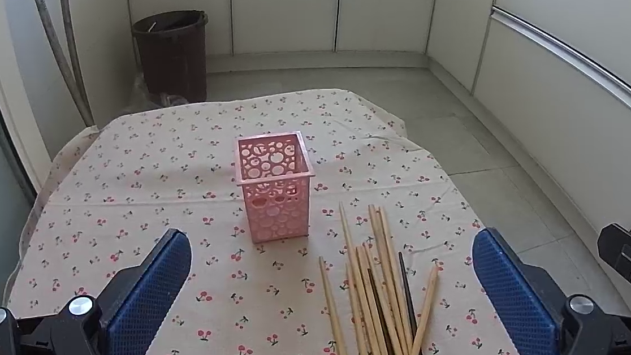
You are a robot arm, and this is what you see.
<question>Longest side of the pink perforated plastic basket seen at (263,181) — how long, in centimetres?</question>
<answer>12.0 centimetres</answer>
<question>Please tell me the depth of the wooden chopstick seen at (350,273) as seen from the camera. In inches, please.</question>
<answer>14.2 inches</answer>
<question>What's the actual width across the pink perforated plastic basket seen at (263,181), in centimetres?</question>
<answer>6.8 centimetres</answer>
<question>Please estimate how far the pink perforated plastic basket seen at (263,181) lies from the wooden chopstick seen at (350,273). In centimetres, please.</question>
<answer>14.0 centimetres</answer>
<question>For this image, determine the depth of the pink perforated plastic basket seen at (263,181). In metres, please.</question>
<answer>0.330 metres</answer>
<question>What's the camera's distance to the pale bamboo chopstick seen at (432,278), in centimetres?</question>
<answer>35.0 centimetres</answer>
